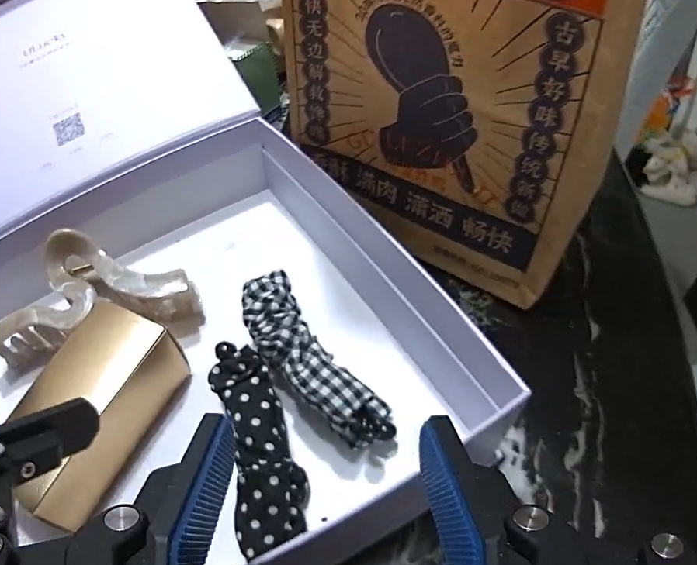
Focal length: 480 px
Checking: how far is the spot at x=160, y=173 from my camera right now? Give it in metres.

0.259 metres.

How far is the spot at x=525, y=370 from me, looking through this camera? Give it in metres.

0.217 metres.

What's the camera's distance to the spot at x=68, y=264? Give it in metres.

0.224 metres.

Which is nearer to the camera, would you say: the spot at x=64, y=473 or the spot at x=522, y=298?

The spot at x=64, y=473.

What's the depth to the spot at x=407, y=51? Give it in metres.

0.186 metres.

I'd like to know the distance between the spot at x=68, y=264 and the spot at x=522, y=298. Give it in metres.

0.239 metres.

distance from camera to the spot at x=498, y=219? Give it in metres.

0.213 metres.

